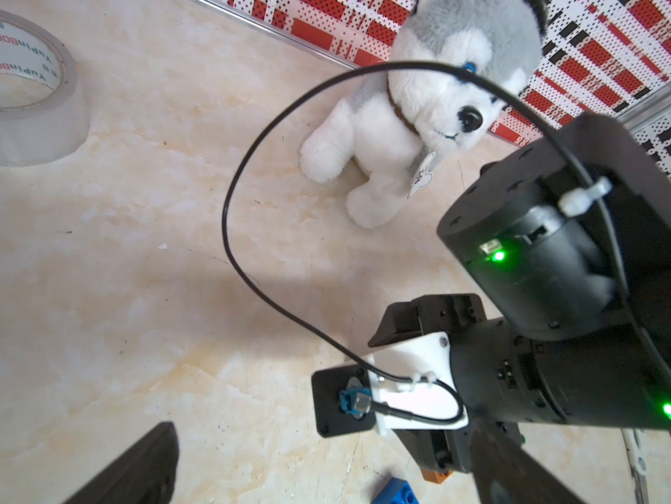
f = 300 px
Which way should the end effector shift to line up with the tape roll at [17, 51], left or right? That's left.
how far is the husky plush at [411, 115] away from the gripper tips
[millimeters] 250 mm.
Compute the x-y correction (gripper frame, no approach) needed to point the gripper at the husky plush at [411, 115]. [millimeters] Shift 77 mm right and 79 mm up.
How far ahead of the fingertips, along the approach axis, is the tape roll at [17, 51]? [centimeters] Something like 21.9 cm.
